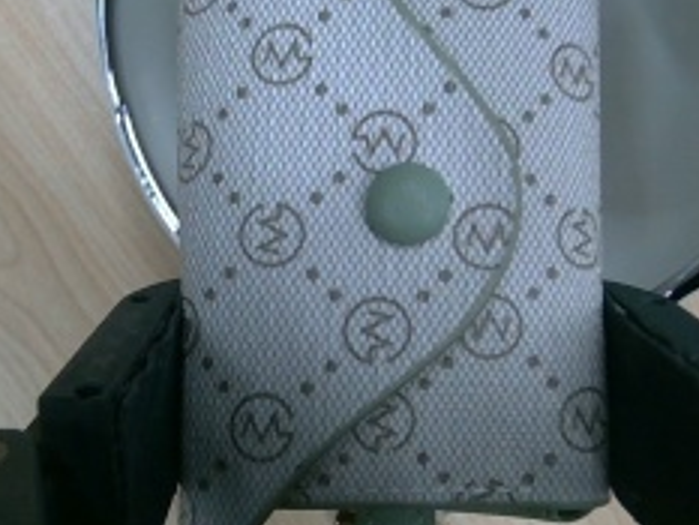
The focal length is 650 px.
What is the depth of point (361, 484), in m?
0.08
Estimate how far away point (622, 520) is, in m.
0.24
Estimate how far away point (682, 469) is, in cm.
7.2
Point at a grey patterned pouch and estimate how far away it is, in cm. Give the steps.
Position in the image: (388, 208)
Edges: (184, 238), (598, 234)
Size in the image = √((598 − 184)² + (238 − 234)²) = 414 px
Actual size ≈ 5.3 cm
Distance from the camera = focal length × actual size ÷ size in the image = 650 × 5.3 ÷ 414 = 8.3 cm
